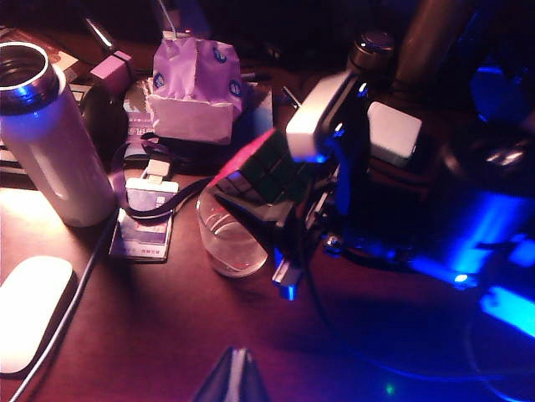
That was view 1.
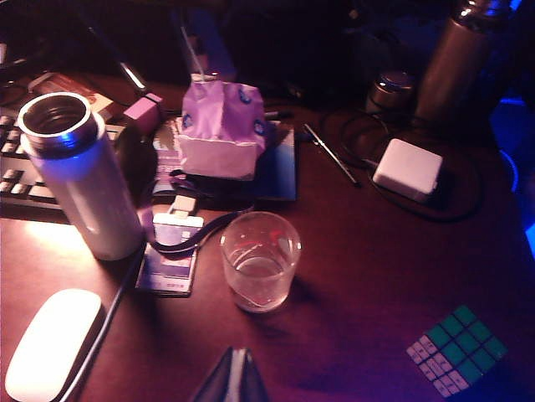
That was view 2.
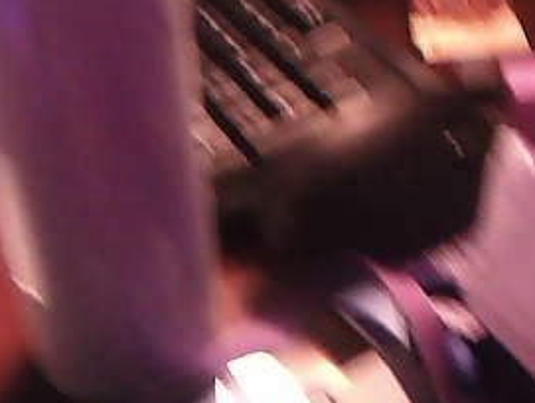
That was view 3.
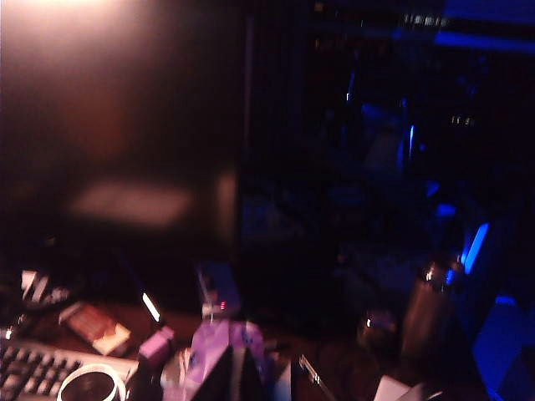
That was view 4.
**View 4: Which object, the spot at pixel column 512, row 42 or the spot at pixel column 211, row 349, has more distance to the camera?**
The spot at pixel column 512, row 42 is the farther one.

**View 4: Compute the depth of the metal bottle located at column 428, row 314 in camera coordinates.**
About 60.5 centimeters from the camera.

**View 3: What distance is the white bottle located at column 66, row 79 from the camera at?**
Roughly 21.9 centimeters from the viewpoint.

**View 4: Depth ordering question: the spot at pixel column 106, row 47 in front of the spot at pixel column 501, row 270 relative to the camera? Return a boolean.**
True

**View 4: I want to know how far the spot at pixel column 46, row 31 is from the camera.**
It's about 53.6 centimeters away.

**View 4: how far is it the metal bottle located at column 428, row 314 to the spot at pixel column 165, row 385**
Best guess: 42.9 centimeters.

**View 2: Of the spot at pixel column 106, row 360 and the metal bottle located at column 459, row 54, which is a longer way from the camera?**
My answer is the metal bottle located at column 459, row 54.

